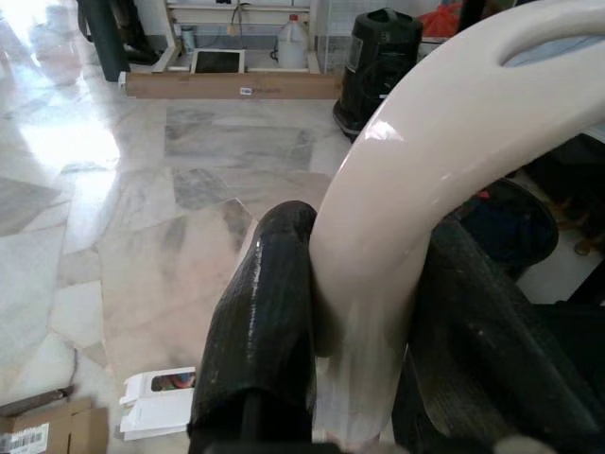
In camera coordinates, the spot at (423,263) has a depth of 6.8 centimetres.
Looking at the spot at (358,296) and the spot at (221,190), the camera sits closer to the spot at (358,296).
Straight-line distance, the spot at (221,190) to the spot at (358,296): 118.7 centimetres.
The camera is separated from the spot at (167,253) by 101.8 centimetres.
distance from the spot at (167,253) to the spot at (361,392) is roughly 101.0 centimetres
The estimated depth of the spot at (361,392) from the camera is 8.1 centimetres.
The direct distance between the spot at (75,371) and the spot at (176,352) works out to 20.3 centimetres.
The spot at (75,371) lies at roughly 78.5 centimetres from the camera.
